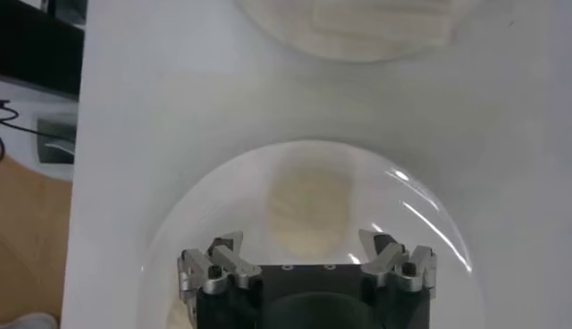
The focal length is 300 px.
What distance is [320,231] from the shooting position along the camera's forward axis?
0.938ft

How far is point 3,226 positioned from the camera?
3.304 feet

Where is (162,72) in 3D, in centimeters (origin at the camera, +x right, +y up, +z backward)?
(-12.6, 9.7, -29.3)

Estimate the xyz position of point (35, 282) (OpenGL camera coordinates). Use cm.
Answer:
(-86.8, -38.7, -100.0)

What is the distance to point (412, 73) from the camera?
30.0cm

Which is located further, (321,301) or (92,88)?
(92,88)

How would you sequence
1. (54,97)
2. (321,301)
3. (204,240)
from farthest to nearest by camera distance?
(54,97)
(204,240)
(321,301)

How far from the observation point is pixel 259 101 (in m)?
0.29

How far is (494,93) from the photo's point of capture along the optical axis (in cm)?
30.1

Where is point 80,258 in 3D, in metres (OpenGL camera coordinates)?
(-0.201, -0.086, -0.282)

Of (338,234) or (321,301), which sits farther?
(338,234)

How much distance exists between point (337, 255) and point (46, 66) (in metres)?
0.75

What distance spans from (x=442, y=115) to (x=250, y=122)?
195mm

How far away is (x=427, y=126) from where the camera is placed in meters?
0.30

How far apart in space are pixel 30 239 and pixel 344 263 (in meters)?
1.20

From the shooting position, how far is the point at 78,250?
0.28m

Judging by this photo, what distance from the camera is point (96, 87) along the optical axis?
29.1 centimetres

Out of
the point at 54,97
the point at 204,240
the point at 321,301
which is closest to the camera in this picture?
the point at 321,301

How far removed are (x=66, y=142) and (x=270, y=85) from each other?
76.6cm

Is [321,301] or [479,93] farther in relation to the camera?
[479,93]

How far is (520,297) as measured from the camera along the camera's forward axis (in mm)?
292

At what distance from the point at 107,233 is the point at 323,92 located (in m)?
0.25

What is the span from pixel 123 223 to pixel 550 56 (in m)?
0.47
